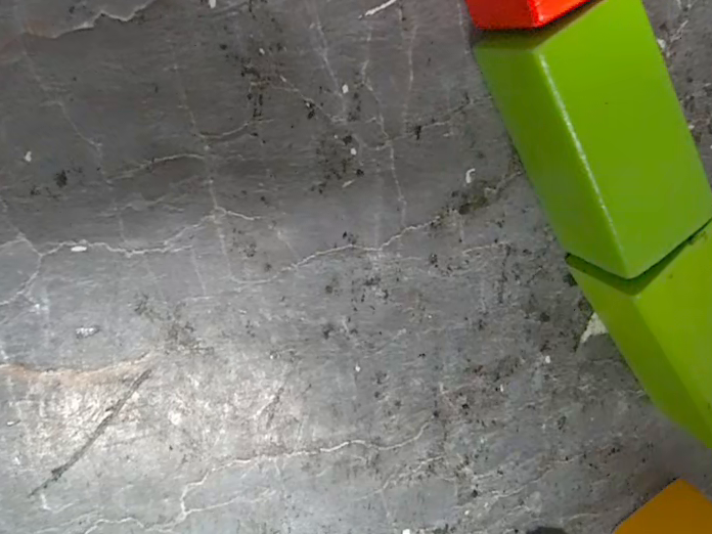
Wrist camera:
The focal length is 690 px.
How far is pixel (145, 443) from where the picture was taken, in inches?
6.7 inches
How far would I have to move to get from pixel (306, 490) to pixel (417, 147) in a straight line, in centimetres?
9.0 centimetres
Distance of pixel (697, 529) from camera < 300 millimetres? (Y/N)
Y
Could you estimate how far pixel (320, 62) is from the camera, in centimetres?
16.1 centimetres
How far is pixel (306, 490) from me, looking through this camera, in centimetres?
19.0 centimetres
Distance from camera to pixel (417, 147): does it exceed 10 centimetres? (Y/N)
Y
